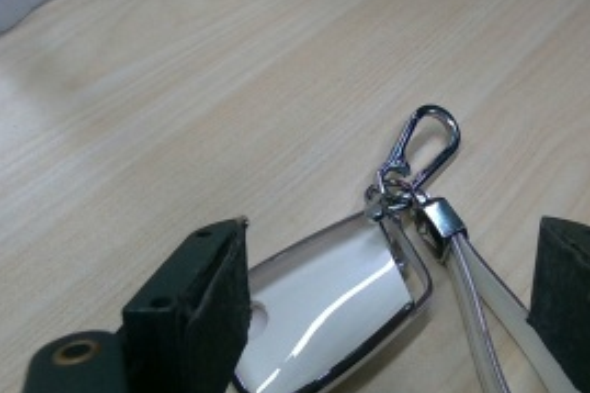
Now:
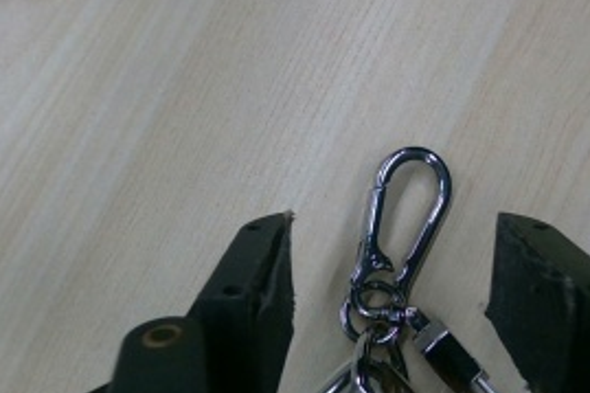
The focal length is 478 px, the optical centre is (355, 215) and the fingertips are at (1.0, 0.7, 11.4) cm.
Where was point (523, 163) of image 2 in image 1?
[509, 145]
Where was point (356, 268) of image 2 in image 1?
[384, 163]
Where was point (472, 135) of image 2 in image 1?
[478, 122]
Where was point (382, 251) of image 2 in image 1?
[405, 160]
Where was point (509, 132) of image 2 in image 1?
[503, 127]
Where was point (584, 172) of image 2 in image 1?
[550, 159]
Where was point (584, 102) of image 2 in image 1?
[554, 123]
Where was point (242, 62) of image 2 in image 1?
[336, 54]
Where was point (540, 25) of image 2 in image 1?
[531, 79]
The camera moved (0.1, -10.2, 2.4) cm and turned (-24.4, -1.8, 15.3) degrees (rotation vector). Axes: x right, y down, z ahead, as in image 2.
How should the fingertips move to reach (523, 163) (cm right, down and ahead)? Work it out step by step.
Same point in image 1: (509, 145)
Lens distortion: small
Corrected for the turn = (509, 145) rotated by (24.4, 1.8, -15.3) degrees = (498, -145)
Parallax in y = -145 - 163 = -308 px
Pixels from centre = -145 - 215 = -360 px
Depth = (focal length · move down - pixels from centre · move ahead) / parallax = (478 · (-10.2) - (-360) · 2.4) / (-308) = (-4875.6 - (-864)) / (-308) = -4011.6 / (-308) = 13.0 cm
Right of the camera = (x - centre x) · depth / focal length = (523 - 355) · 13.0 / 478 = 4.6 cm
Down from the camera = (y - centre y) · depth / focal length = (163 - 215) · 13.0 / 478 = -1.4 cm
Offset = (right, down, depth) - fingertips = (4.6, -1.4, 13.0) - (1.0, 0.7, 11.4) = (3.6, -2.1, 1.6) cm
Would the fingertips close on that exact spot? no
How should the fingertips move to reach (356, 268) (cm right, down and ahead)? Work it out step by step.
Same point in image 1: (384, 163)
Lens distortion: small
Corrected for the turn = (384, 163) rotated by (24.4, 1.8, -15.3) degrees = (357, -75)
Parallax in y = -75 - 268 = -343 px
Pixels from centre = -75 - 215 = -290 px
Depth = (focal length · move down - pixels from centre · move ahead) / parallax = (478 · (-10.2) - (-290) · 2.4) / (-343) = (-4875.6 - (-696)) / (-343) = -4179.6 / (-343) = 12.2 cm
Right of the camera = (x - centre x) · depth / focal length = (356 - 355) · 12.2 / 478 = 0.0 cm
Down from the camera = (y - centre y) · depth / focal length = (268 - 215) · 12.2 / 478 = 1.4 cm
Offset = (right, down, depth) - fingertips = (0.0, 1.4, 12.2) - (1.0, 0.7, 11.4) = (-1.0, 0.7, 0.8) cm
Would the fingertips close on that exact spot? maybe
